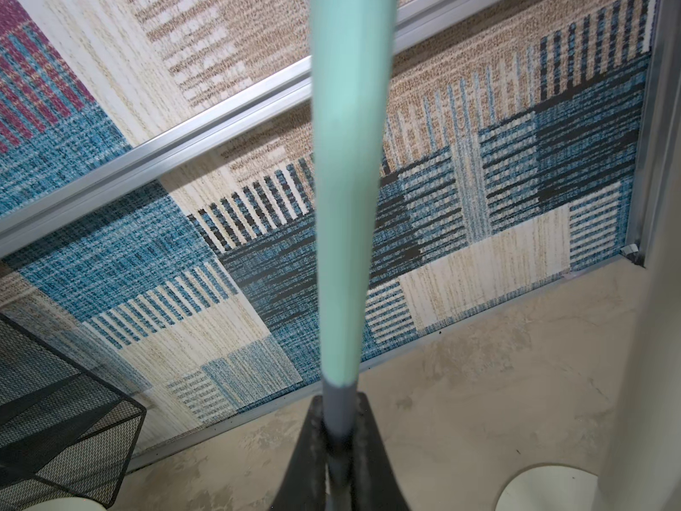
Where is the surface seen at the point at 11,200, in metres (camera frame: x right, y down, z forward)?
(-0.352, -0.055, 0.301)

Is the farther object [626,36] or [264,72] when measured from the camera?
[626,36]

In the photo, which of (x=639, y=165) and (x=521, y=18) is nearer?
(x=521, y=18)

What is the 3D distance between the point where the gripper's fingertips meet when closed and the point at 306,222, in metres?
0.293

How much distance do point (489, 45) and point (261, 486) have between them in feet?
1.858

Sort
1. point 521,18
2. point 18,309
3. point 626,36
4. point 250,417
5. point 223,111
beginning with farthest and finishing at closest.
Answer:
point 250,417 > point 18,309 > point 626,36 > point 521,18 > point 223,111

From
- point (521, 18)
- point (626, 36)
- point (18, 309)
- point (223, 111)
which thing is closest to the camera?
point (223, 111)

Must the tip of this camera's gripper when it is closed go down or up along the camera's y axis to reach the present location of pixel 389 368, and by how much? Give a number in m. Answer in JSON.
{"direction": "down", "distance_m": 0.112}

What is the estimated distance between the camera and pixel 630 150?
0.381 metres

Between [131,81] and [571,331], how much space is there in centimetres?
57.0

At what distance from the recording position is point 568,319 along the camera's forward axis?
39.6 centimetres

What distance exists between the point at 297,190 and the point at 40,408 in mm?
519

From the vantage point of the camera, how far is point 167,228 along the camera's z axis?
0.345m

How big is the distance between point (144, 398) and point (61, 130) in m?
0.391

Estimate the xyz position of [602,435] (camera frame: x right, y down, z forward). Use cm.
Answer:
(26.5, 17.0, 29.5)

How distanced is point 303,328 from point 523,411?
0.987 feet

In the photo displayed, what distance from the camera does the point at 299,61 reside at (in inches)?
9.93

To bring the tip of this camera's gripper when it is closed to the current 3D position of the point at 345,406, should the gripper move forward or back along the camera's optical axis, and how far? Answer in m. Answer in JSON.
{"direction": "back", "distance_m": 0.021}

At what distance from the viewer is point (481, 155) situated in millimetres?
360

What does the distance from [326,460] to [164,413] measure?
548mm

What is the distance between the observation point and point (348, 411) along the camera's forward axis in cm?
7.6

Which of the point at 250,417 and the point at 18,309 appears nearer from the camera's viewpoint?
the point at 18,309

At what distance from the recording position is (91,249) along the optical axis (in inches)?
13.55

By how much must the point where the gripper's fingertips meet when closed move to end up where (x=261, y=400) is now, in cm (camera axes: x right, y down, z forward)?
(-14.0, 18.9, 41.3)

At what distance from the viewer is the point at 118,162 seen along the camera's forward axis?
0.872 ft

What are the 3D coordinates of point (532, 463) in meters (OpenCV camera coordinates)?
(0.198, 0.199, 0.300)

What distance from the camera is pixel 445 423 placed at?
35.8 centimetres
